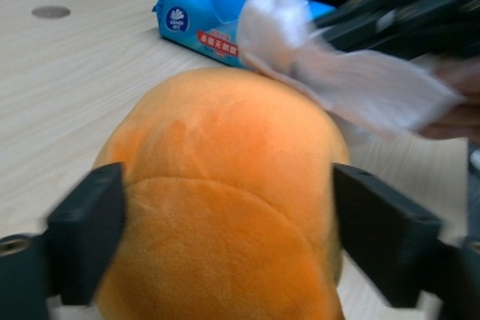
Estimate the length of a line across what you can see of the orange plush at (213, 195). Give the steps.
Actual size: about 6.2 cm
Endpoints: (127, 195), (332, 195)
Size in the image = 332 - 127 = 205 px
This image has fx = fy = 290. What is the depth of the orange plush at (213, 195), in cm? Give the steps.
Depth = focal length * actual size / size in the image = 290 * 6.2 / 205 = 8.8 cm
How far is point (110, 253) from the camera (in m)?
0.08
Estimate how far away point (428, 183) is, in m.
0.24
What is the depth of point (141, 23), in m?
0.41
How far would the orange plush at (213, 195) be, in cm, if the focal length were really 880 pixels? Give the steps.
Depth = focal length * actual size / size in the image = 880 * 6.2 / 205 = 26.6 cm
